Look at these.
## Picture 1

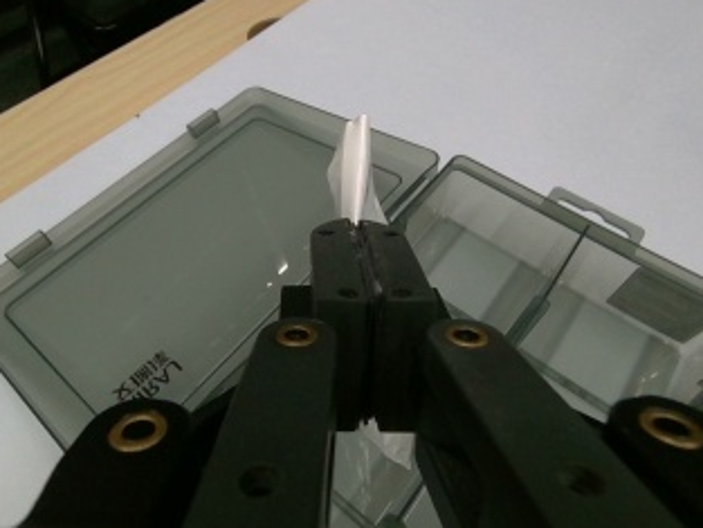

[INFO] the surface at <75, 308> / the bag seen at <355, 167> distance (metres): 0.159
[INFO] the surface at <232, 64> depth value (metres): 0.323
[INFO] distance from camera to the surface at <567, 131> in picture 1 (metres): 0.302
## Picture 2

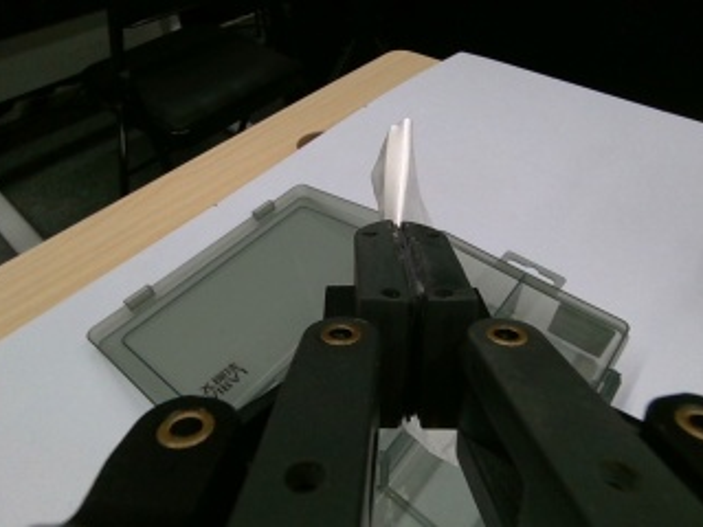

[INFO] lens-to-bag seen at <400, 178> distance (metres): 0.131
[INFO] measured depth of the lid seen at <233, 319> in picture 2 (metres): 0.320
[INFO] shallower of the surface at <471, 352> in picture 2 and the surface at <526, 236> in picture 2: surface at <471, 352> in picture 2
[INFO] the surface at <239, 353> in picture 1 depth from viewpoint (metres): 0.206
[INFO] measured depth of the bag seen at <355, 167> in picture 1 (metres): 0.131
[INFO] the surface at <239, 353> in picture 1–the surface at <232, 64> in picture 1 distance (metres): 0.212
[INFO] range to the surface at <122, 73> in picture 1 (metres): 0.346
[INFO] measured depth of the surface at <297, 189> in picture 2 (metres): 0.399
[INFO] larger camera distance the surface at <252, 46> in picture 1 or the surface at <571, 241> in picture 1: surface at <252, 46> in picture 1
